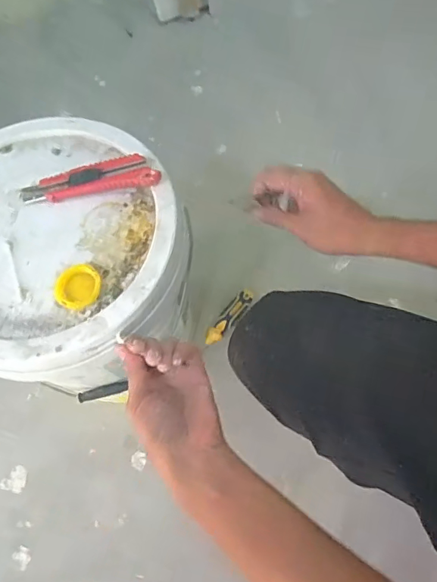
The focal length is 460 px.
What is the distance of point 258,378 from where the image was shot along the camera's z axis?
494 millimetres

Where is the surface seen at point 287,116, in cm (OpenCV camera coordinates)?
(19.1, -48.0, 125.8)

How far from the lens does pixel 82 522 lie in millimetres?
699

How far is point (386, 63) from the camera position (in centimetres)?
117.8

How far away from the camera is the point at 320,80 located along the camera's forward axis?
1.210m

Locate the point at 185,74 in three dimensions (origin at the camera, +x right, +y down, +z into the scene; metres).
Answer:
(-0.078, -0.514, 1.086)

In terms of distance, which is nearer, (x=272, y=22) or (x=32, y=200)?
(x=32, y=200)

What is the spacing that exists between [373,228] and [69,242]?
314mm

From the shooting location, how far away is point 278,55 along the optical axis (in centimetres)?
115.2

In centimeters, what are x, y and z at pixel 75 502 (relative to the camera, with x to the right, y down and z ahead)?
(-22.1, 32.7, 70.8)

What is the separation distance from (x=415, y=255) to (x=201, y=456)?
294 mm

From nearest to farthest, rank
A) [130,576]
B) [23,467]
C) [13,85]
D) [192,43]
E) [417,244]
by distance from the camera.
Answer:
[417,244] < [130,576] < [23,467] < [13,85] < [192,43]

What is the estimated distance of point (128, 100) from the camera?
40.31 inches

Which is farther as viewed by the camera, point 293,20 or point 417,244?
point 293,20

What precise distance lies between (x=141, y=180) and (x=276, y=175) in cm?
14.4

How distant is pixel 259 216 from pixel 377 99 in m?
0.930

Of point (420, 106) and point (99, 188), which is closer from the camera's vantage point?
point (99, 188)

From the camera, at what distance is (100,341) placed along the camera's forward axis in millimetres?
436

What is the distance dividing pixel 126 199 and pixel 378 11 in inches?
36.52

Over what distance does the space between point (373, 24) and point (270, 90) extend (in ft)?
0.921

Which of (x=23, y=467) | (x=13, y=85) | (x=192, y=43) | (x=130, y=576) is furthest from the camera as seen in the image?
(x=192, y=43)

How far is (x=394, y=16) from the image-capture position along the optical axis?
107.0cm

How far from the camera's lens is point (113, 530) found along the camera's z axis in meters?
0.689
